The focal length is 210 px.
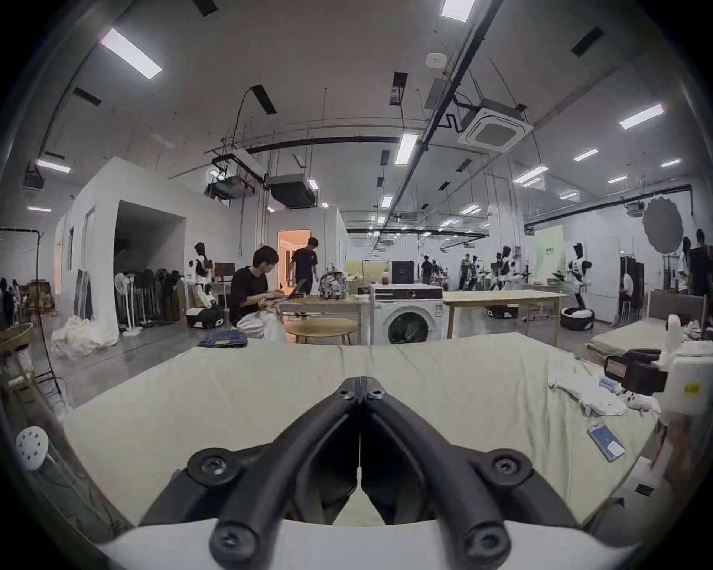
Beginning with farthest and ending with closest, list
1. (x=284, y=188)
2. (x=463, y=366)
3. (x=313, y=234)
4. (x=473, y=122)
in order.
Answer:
(x=313, y=234) → (x=284, y=188) → (x=473, y=122) → (x=463, y=366)

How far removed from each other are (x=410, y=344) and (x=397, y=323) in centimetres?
59.7

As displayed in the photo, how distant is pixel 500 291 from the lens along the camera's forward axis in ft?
7.171

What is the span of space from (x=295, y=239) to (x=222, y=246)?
2459 mm

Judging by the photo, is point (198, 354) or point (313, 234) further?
point (313, 234)

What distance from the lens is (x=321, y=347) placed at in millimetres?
1130

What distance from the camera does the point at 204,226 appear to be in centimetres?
450.4

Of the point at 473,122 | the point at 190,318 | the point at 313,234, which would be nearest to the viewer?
the point at 473,122

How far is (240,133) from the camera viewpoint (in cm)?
464.3

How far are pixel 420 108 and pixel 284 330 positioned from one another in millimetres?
6013

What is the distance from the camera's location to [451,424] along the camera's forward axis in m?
0.463

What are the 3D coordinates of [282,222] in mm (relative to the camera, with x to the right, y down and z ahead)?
(-2507, -2117, 6647)

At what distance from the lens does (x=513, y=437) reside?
35.0cm

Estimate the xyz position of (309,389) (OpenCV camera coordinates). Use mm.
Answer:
(-168, 366, 674)

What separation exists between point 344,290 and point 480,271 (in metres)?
6.011

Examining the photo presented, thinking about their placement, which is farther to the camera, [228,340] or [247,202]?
[247,202]

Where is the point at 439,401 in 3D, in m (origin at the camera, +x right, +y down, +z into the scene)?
(0.267, 0.374, 0.582)

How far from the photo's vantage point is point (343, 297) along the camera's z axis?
193.0 centimetres

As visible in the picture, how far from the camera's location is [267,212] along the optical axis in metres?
6.485

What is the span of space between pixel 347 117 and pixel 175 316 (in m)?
6.549

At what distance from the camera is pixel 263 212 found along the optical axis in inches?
245.42

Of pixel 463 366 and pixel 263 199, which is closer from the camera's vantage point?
pixel 463 366

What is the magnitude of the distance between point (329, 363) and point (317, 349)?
19.6 centimetres
